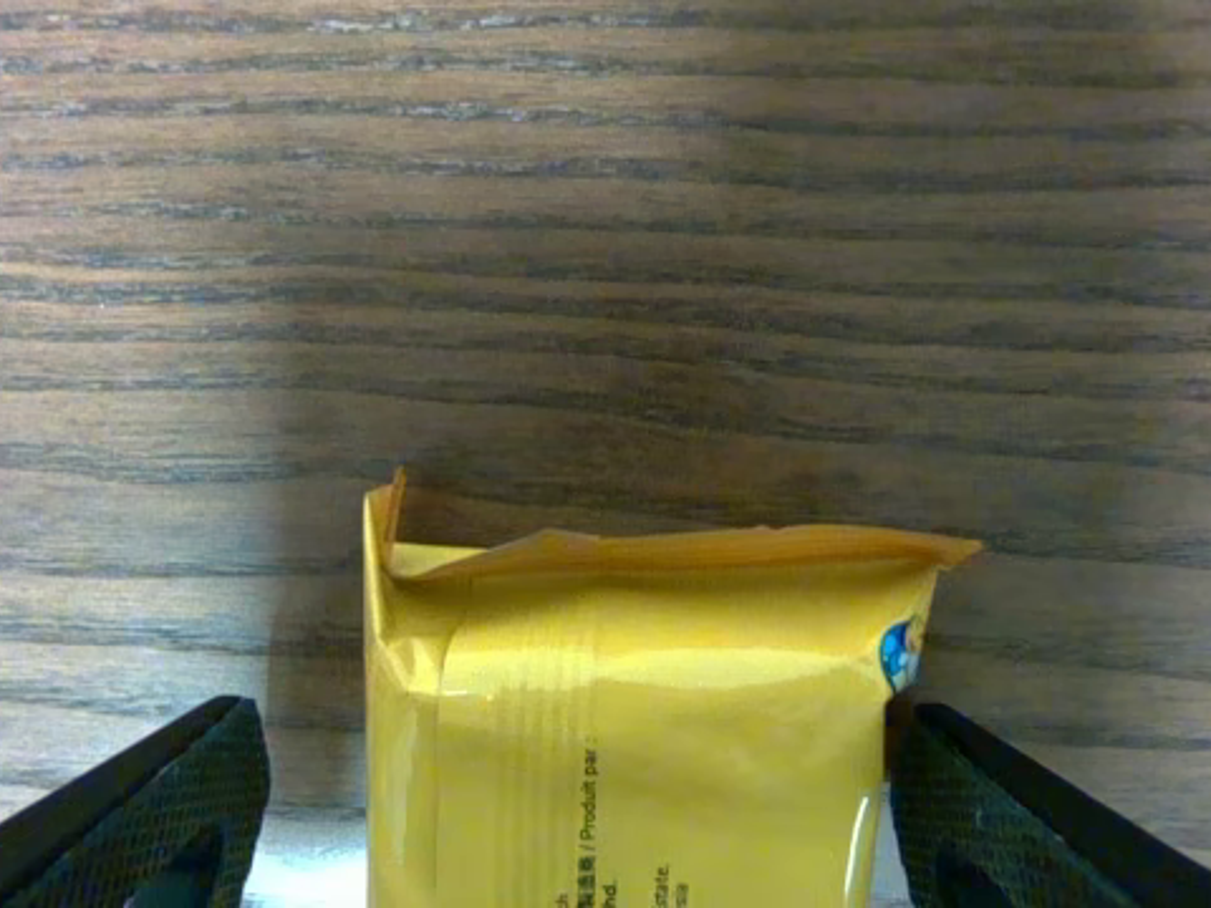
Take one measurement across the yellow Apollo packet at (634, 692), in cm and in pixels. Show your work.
Real span ≈ 4.9 cm
Opposite edges: (369, 692), (891, 692)
Span in pixels = 891 - 369 = 522 px
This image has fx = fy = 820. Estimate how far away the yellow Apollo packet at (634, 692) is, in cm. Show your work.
Distance = focal length × real span / span in pixels = 820 × 4.9 / 522 = 7.7 cm
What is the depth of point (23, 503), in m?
0.102
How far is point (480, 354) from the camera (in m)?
0.096
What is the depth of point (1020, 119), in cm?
9.0
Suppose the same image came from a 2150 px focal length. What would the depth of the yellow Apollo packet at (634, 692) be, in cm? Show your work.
Distance = focal length × real span / span in pixels = 2150 × 4.9 / 522 = 20.2 cm
